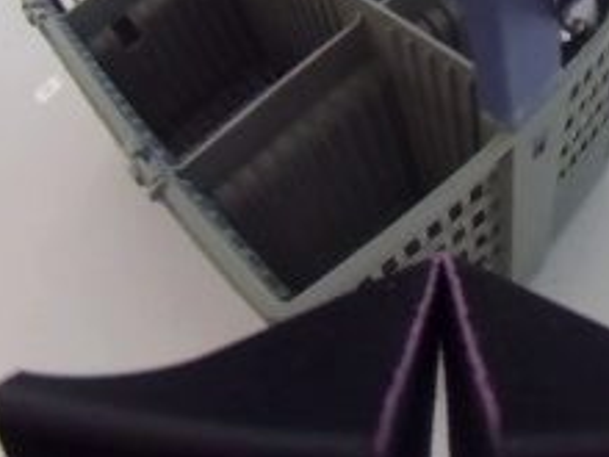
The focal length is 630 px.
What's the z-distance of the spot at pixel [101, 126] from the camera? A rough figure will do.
approx. 343 mm
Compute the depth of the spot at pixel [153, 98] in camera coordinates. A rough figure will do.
approx. 285 mm
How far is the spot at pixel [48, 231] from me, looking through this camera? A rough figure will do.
approx. 320 mm
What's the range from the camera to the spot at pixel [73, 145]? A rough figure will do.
approx. 343 mm
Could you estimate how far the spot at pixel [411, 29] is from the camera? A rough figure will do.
approx. 177 mm
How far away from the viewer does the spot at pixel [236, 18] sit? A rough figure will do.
approx. 277 mm
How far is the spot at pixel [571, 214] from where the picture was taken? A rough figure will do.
approx. 235 mm
